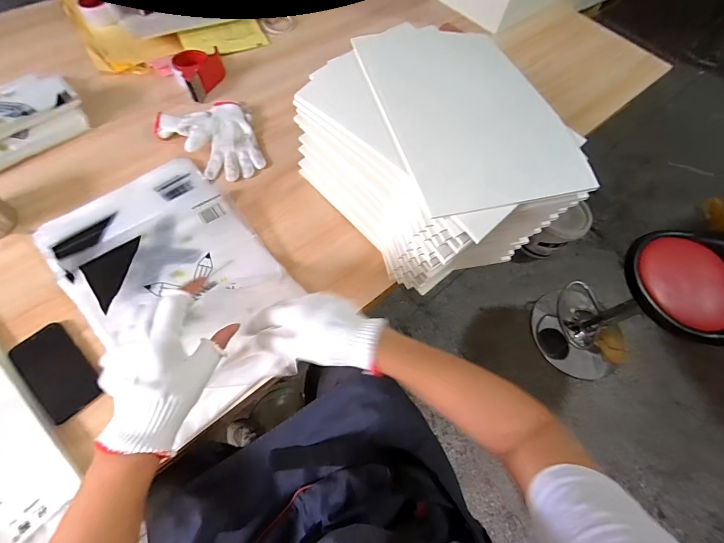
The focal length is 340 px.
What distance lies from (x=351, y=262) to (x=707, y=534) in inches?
69.85

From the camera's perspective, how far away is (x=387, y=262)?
2.085 feet

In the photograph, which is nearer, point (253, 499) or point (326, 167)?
point (253, 499)

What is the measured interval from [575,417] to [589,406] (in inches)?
2.83

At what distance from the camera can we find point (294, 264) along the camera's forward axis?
654mm

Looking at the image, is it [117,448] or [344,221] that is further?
[344,221]

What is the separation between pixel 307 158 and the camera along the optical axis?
0.706m

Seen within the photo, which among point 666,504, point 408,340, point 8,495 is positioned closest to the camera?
point 408,340

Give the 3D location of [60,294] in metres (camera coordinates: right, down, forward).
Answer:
(-0.514, 0.040, 0.587)

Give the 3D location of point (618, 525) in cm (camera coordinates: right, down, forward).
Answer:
(17.2, 17.0, 23.1)

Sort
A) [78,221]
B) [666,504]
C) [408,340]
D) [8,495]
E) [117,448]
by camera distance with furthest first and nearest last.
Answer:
[666,504], [78,221], [8,495], [408,340], [117,448]

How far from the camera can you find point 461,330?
157.6 cm

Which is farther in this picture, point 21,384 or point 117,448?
point 21,384

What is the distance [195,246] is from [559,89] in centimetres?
111.0

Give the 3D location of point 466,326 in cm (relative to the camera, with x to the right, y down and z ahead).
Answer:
(48.1, 25.4, 158.4)

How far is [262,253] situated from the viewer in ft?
2.101

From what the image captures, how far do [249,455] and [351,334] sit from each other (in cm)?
35.5

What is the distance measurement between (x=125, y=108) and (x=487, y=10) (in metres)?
1.037

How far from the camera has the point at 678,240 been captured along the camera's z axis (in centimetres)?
101.8

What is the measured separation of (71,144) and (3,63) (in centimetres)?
53.5

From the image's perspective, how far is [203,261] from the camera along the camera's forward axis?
2.038ft

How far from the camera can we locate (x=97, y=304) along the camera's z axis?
0.557 m

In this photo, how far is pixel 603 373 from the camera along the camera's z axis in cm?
165.3
